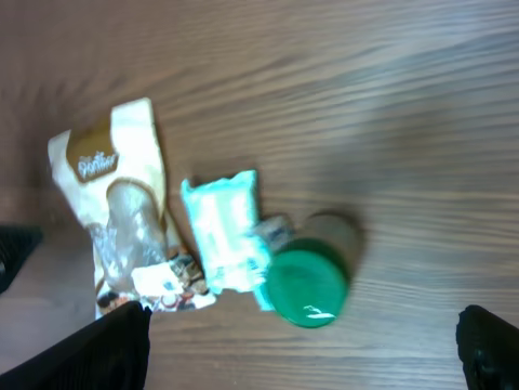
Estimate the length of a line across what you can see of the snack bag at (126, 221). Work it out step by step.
Actual size ≈ 21.1 cm
Edge pixels: (95, 125), (156, 310)
Size in pixels = sqrt((156 - 95)^2 + (310 - 125)^2) = 195 px
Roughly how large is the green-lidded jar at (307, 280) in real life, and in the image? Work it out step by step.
Actual size ≈ 9.9 cm
Edge pixels: (295, 324), (327, 213)
Size in pixels = sqrt((327 - 295)^2 + (324 - 213)^2) = 116 px
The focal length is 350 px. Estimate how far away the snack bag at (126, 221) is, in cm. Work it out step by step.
Depth = focal length * actual size / size in pixels = 350 * 21.1 / 195 = 37.9 cm
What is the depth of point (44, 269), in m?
0.473
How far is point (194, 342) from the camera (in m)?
0.426
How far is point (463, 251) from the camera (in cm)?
30.1
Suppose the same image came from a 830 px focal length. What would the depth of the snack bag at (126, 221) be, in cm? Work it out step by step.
Depth = focal length * actual size / size in pixels = 830 * 21.1 / 195 = 89.8 cm
